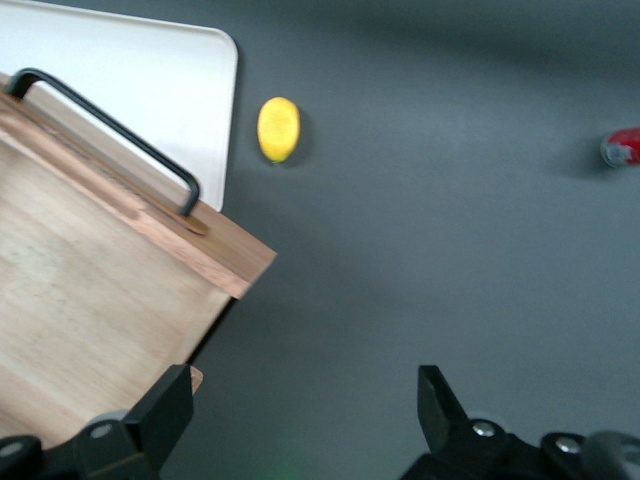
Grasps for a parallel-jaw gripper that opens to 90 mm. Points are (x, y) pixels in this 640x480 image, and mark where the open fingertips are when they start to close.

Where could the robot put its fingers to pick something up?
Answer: [[255, 131], [306, 132]]

